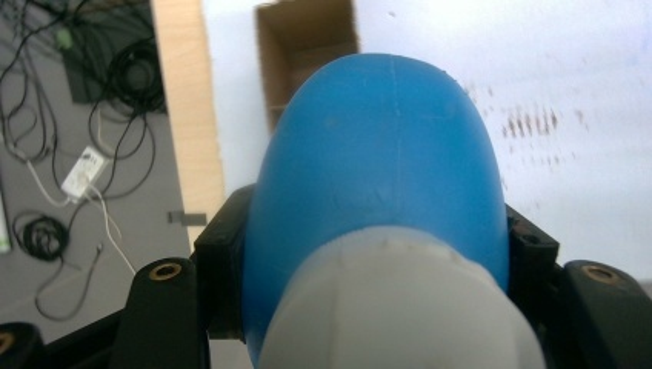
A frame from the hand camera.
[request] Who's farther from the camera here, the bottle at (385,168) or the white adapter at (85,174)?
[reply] white adapter
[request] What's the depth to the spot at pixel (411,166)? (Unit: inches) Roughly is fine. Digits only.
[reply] 3
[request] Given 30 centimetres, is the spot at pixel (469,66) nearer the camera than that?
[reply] No.
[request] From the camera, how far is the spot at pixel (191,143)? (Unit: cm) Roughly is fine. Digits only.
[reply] 54
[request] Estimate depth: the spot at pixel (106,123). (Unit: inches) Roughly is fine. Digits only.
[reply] 50
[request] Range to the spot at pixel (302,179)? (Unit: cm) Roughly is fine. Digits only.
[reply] 8
